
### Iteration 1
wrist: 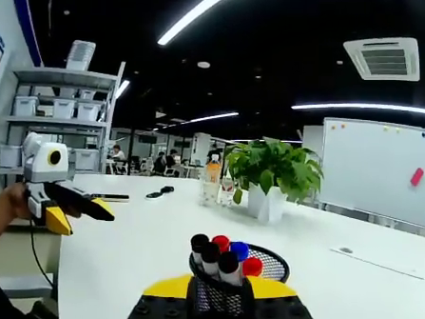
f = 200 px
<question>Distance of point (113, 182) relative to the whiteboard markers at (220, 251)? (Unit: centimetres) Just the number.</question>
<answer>122</answer>
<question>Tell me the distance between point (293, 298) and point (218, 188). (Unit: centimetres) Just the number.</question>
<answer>79</answer>
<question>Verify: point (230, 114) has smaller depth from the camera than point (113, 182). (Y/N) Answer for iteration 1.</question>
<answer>N</answer>
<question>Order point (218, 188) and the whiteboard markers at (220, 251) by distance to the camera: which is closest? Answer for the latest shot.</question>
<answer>whiteboard markers at (220, 251)</answer>

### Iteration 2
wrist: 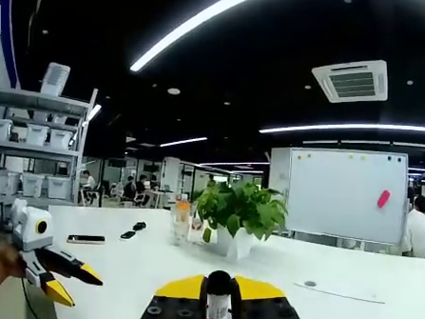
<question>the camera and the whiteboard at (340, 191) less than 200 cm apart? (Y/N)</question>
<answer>Y</answer>

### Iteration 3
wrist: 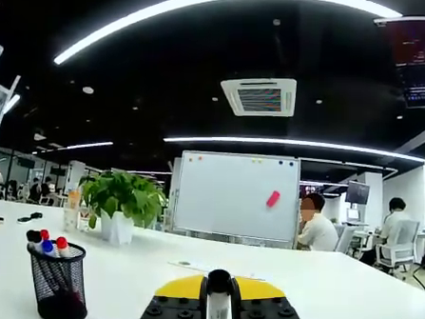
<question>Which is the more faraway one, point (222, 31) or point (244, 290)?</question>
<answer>point (222, 31)</answer>
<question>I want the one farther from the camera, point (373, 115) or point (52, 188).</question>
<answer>point (52, 188)</answer>
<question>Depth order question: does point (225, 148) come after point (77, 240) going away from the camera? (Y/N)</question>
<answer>Y</answer>
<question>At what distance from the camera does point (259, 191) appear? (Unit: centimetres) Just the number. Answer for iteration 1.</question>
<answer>69</answer>
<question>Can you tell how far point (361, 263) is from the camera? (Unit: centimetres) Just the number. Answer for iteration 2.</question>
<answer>61</answer>
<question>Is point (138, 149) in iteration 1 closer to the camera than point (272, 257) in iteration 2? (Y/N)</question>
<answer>N</answer>
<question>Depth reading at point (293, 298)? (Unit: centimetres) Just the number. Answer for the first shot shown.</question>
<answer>7</answer>
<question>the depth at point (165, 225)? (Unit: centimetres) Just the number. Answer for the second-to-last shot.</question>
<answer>120</answer>
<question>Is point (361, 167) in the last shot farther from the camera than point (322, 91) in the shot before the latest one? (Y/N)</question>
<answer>Y</answer>
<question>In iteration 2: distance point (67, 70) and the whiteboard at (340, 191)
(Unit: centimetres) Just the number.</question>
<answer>307</answer>
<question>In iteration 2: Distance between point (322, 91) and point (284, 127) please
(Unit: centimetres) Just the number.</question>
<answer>162</answer>
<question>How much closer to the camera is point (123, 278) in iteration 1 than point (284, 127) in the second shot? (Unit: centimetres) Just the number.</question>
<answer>397</answer>
